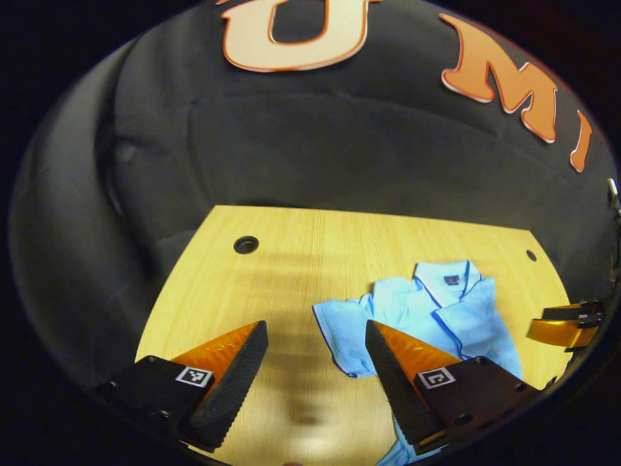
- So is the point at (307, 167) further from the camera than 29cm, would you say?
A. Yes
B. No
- A.
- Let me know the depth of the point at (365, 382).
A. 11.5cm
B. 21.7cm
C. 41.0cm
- B.
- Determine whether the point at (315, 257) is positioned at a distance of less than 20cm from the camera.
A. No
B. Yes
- A.
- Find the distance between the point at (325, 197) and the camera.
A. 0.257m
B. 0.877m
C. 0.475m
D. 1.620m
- C.
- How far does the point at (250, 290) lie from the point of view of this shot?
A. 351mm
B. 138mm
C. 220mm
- A.
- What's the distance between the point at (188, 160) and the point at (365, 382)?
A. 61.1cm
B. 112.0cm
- A.
